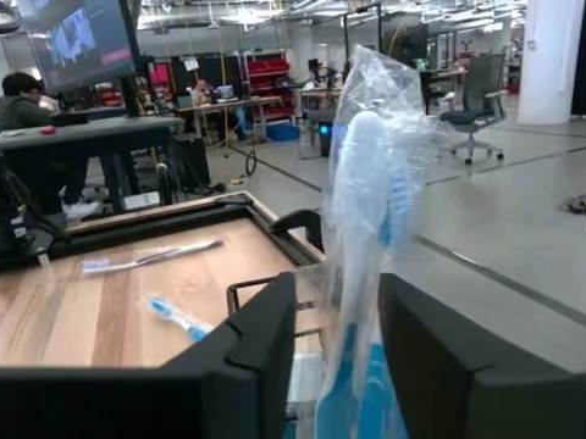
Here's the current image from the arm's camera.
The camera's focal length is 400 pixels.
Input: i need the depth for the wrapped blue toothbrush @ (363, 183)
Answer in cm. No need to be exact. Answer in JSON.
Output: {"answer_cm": 10}
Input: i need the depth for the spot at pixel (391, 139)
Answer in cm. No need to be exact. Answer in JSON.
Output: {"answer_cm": 10}
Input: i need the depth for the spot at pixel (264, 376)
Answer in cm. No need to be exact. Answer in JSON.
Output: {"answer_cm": 6}
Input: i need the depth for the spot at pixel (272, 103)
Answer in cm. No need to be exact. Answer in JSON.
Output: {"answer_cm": 603}
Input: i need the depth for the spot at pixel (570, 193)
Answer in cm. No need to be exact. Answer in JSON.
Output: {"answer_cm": 307}
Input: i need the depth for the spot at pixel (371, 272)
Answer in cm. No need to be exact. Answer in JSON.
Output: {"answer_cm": 10}
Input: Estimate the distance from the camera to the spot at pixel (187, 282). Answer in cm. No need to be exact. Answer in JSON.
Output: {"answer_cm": 48}
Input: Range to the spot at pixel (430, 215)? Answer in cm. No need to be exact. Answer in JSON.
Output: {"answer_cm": 296}
